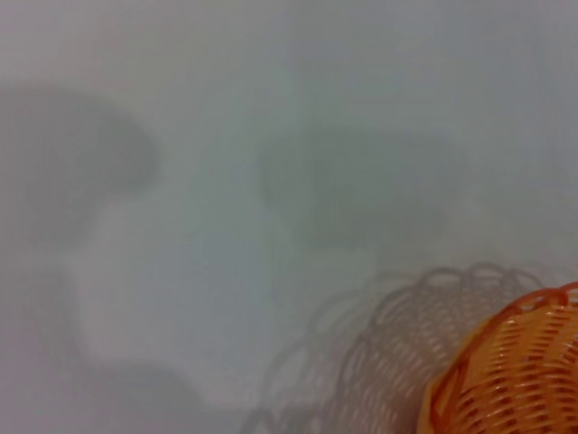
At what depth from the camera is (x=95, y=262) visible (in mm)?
173

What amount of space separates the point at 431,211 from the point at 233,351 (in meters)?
0.120

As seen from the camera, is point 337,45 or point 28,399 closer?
point 28,399

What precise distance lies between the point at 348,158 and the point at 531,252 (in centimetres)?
12.3

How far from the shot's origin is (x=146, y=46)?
7.79 inches

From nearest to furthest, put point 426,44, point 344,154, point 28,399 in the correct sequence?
point 28,399, point 344,154, point 426,44

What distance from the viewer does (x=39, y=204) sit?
0.552 ft

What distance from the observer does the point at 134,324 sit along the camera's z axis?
176 millimetres

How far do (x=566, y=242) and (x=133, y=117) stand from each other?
24.5cm

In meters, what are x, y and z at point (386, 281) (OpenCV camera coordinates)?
(0.044, 0.027, 0.234)

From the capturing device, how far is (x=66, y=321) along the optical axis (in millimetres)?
165

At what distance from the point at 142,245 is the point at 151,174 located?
0.025m

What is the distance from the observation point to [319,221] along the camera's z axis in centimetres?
22.2

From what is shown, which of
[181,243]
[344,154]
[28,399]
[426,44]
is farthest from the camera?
[426,44]

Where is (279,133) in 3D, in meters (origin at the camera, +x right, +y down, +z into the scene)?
(-0.001, -0.035, 0.221)

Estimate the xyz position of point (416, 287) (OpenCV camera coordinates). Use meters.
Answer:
(0.059, 0.030, 0.243)

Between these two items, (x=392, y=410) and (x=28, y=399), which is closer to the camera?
(x=28, y=399)

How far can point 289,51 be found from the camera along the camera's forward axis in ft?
0.761

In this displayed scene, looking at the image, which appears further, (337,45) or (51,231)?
(337,45)

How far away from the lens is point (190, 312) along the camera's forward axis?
186 mm

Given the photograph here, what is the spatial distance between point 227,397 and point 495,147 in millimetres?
195

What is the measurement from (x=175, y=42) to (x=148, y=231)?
73 mm

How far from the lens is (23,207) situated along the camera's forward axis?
0.166 m
